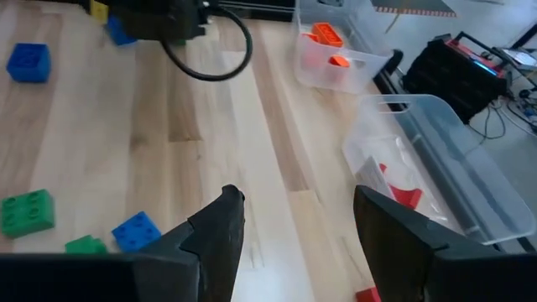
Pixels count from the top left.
With the least rotation, the arm should get the blue block at (28, 63) off the edge of the image. Should the camera yaw left or right?
Answer: Right
If the gripper pulled the blue block at (28, 63) sideways toward itself, which way would the blue block at (28, 63) slide, right or left, from the camera's view?
Answer: Right
Does a band rising from the image's bottom edge touch the green block at (27, 208) before it touches the blue block at (28, 63)?
Answer: Yes
